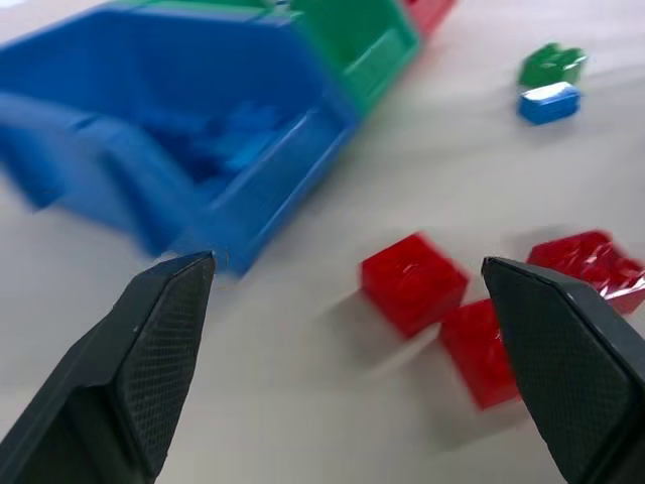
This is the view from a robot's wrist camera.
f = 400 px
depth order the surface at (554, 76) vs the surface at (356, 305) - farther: The surface at (554, 76)
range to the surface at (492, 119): 277mm
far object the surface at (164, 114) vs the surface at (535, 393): The surface at (164, 114)
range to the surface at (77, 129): 157mm
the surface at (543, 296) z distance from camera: 77mm
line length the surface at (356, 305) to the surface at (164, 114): 191mm
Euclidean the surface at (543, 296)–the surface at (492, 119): 234mm
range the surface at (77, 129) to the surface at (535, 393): 178mm
